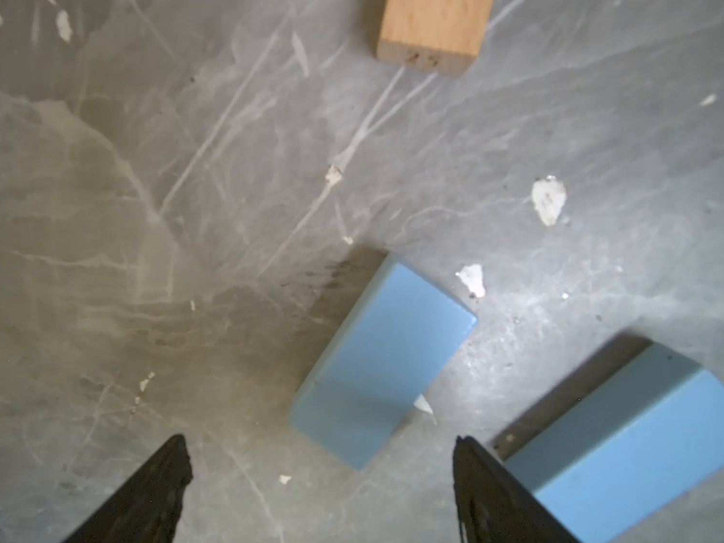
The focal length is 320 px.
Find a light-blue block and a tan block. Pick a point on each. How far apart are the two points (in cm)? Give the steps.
Light-blue block: pixel (660, 426), depth ≈ 9.1 cm
Tan block: pixel (433, 29), depth ≈ 7.8 cm
Gap across the image ≈ 11.8 cm
Depth gap = 9.1 - 7.8 = 1.3 cm
Straight-line distance = sqrt(gap across the image^2 + depth gap^2) = sqrt(11.8^2 + 1.3^2) = 11.9 cm
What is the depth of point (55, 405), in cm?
13.1
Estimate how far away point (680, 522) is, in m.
0.114
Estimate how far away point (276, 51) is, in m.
0.095
